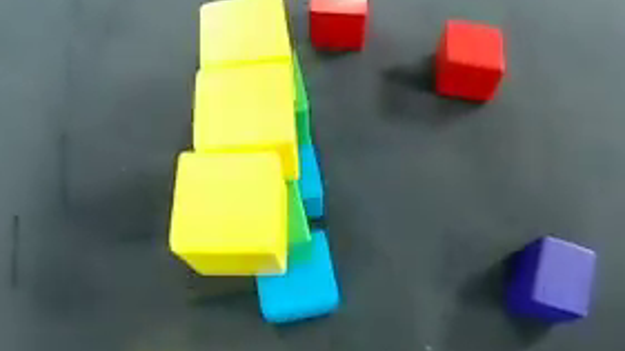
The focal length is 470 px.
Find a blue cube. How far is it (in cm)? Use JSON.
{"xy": [305, 292], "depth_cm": 17.9}
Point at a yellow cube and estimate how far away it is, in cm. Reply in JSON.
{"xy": [230, 196], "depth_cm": 13.2}
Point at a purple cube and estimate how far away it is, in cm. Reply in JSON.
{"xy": [552, 281], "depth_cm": 17.1}
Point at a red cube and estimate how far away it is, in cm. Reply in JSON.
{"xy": [472, 47], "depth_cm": 21.6}
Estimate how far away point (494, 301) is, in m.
0.199
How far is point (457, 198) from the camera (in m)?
0.219
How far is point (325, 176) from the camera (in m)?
0.228
